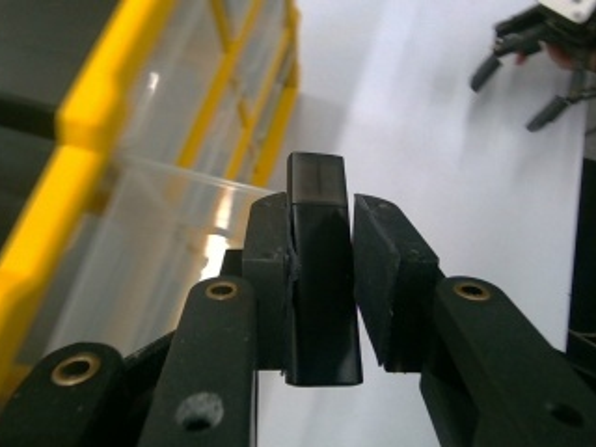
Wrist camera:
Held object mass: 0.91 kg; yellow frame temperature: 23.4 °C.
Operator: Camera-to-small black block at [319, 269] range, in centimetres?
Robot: 9.5 cm or so.
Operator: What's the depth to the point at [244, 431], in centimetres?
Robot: Somewhere near 4.6 cm.
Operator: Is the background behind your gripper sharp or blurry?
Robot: Blurry
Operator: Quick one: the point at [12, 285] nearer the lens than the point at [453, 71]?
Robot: yes
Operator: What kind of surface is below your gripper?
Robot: A plain white tabletop.
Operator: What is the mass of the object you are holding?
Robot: The object I am holding has a mass of 0.91 kg.
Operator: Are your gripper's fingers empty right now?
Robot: No, they're holding something.
